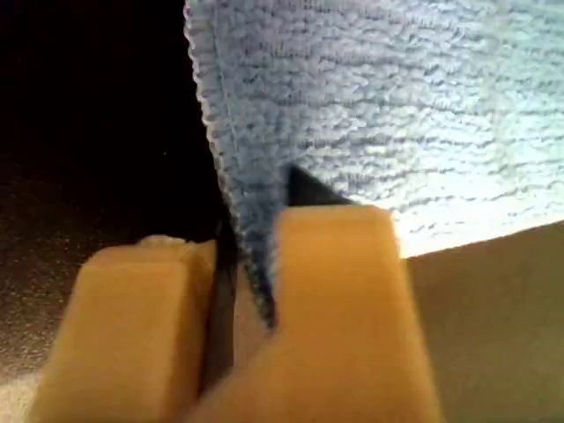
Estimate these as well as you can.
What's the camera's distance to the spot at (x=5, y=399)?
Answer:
The depth is 7.3 inches.
